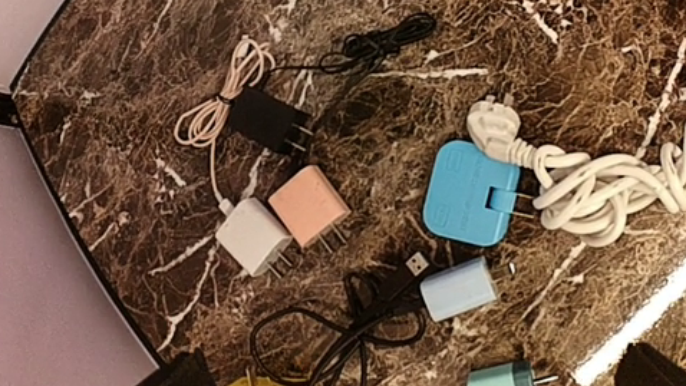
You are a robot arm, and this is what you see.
In the camera image, does the white charger at (251,234) fail to be on the gripper's right? yes
Working leftmost-first in the camera view, which should be grasped before the other, the white charger at (251,234) or the blue square adapter at (468,207)? the white charger
